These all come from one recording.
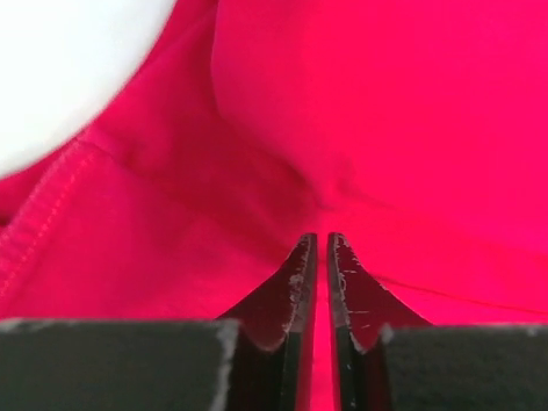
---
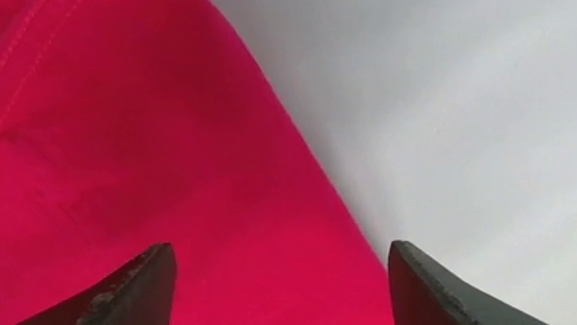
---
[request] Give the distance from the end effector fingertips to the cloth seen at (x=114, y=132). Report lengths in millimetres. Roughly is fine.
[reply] Approx. 71 mm.
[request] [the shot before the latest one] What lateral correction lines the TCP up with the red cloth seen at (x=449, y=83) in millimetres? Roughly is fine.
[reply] Right: 45 mm.
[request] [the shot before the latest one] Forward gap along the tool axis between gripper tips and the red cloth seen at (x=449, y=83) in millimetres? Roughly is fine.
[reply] Approx. 46 mm.
